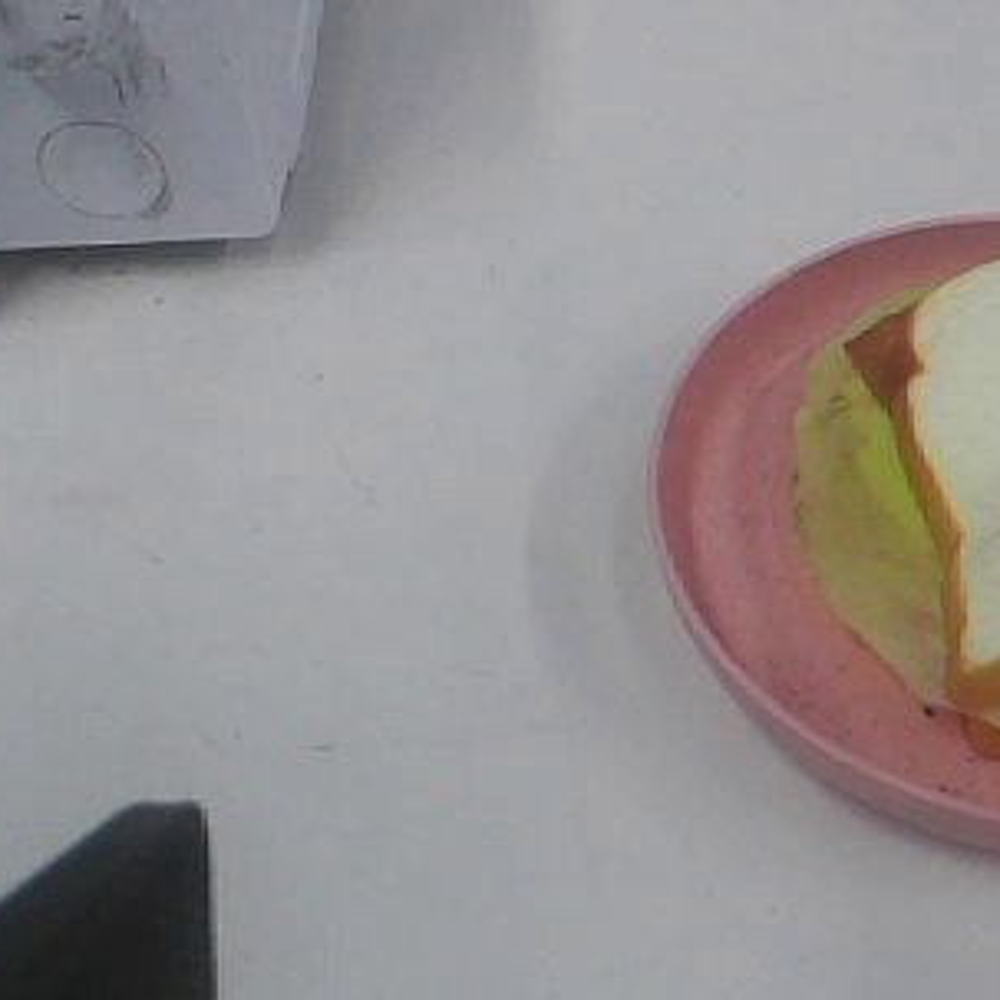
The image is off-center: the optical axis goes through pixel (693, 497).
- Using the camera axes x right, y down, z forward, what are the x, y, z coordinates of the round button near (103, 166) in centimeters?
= (-17.5, -9.6, 49.2)
